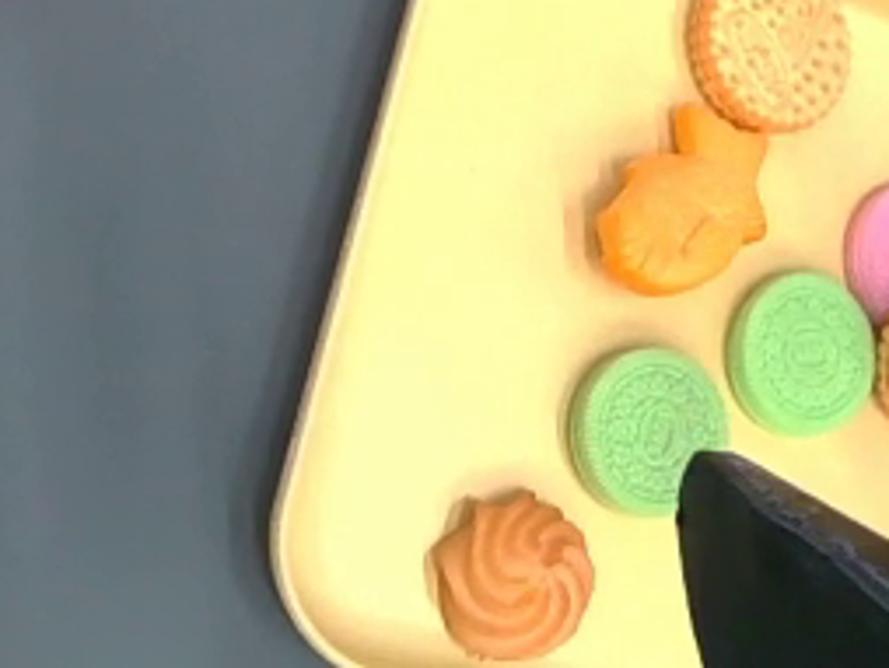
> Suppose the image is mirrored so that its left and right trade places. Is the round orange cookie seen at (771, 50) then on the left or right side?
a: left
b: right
a
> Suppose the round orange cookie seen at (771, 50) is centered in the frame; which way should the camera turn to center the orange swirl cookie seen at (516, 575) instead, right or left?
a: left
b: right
a
